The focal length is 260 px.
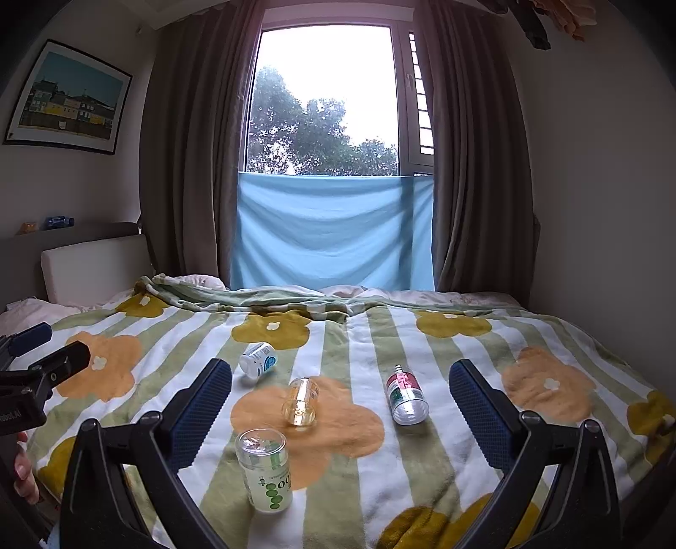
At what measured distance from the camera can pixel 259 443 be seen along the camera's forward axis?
256mm

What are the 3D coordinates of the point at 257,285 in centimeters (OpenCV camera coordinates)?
(-43.8, -1.5, 140.7)

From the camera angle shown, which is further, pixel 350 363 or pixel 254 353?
pixel 350 363

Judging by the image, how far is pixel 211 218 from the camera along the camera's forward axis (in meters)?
1.111

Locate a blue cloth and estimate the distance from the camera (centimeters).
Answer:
(333, 232), 134.6 centimeters

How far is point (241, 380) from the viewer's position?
54.3cm

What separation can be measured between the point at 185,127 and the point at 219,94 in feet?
0.817

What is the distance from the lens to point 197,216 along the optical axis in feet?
3.581

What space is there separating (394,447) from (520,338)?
499 mm

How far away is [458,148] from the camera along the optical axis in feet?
3.486

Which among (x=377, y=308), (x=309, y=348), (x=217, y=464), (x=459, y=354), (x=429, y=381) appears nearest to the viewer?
(x=217, y=464)

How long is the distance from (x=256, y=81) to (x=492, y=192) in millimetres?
1508

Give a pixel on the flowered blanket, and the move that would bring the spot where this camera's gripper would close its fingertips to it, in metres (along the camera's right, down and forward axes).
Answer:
(464, 338), offset (0.359, 0.103, 0.528)

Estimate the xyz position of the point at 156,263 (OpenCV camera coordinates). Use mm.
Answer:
(-974, -136, 1161)

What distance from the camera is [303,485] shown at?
0.948 ft

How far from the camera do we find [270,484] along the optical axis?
234mm

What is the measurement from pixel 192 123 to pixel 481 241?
63.06 inches

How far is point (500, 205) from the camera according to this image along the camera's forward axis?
112.8 centimetres

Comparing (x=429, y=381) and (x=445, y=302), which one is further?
(x=445, y=302)

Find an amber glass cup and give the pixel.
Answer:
[301, 400]
